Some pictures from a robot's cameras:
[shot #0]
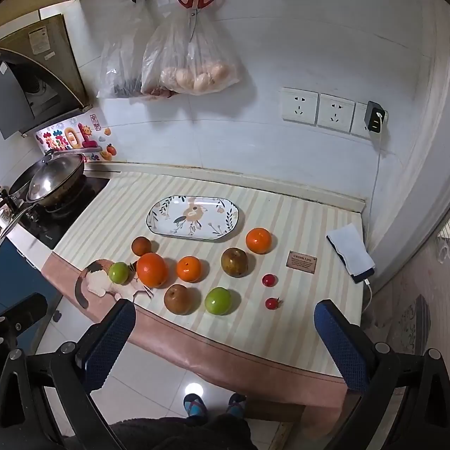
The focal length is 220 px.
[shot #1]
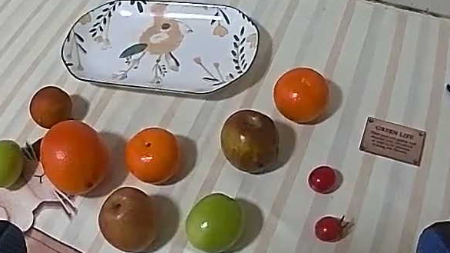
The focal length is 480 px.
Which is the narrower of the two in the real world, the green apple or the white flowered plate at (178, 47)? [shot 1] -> green apple
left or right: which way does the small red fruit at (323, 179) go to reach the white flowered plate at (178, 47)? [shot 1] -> left
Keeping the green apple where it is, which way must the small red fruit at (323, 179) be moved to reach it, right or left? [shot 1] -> left
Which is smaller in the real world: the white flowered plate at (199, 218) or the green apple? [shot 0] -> green apple
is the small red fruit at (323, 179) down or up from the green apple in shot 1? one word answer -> up
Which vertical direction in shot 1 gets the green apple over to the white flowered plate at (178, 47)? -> up
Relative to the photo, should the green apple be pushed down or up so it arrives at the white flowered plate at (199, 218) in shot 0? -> up
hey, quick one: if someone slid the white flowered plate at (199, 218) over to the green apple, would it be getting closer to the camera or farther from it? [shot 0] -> closer
